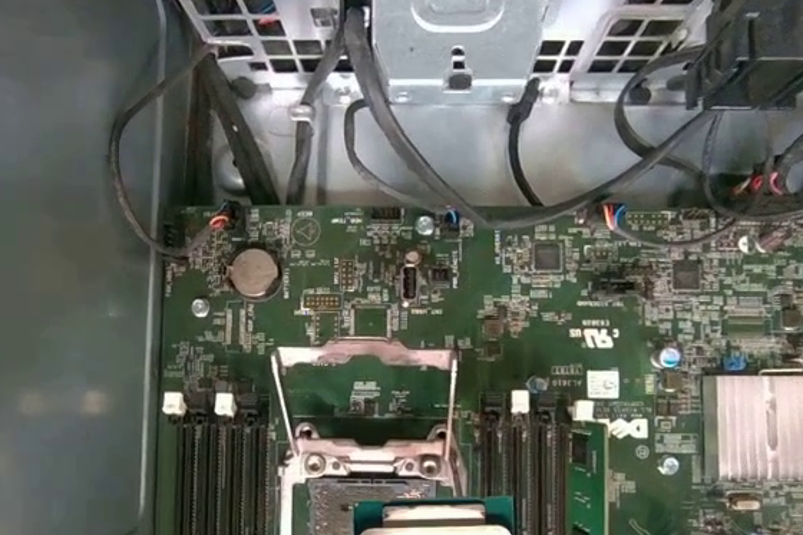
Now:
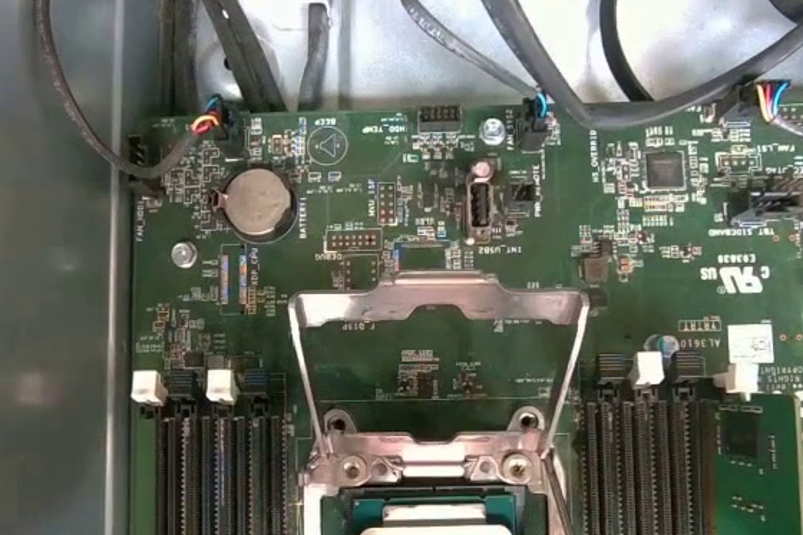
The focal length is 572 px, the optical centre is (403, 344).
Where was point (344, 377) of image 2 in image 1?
[312, 399]
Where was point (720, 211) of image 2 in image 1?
[586, 288]
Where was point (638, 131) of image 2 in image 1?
[529, 228]
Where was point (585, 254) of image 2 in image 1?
[487, 316]
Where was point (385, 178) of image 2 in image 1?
[346, 257]
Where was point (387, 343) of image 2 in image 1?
[344, 376]
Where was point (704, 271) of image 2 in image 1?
[572, 331]
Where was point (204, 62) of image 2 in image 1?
[218, 158]
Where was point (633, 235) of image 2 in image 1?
[522, 304]
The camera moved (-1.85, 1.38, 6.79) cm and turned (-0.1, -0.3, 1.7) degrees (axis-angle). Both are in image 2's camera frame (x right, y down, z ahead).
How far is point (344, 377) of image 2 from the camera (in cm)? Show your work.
In image 1: (312, 399)
Lens distortion: small
Without the rotation = (312, 399) rotated by (0.1, 0.3, -1.7) degrees = (317, 401)
Parallax in x = 317 − 344 = -27 px
Pixels from centre = 317 − 403 = -86 px
Depth = (focal length × move right − pixels from centre × move ahead) / parallax = (572 × (-1.85) − (-86) × 6.79) / (-27) = (-1058.2 − (-583.94)) / (-27) = -474.26 / (-27) = 17.6 cm
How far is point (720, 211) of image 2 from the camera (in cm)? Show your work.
In image 1: (586, 288)
Lens distortion: small
Without the rotation = (586, 288) rotated by (0.1, 0.3, -1.7) degrees = (588, 281)
Parallax in x = 588 − 720 = -132 px
Pixels from centre = 588 − 403 = 185 px
Depth = (focal length × move right − pixels from centre × move ahead) / parallax = (572 × (-1.85) − 185 × 6.79) / (-132) = (-1058.2 − 1256.15) / (-132) = -2314.35 / (-132) = 17.5 cm
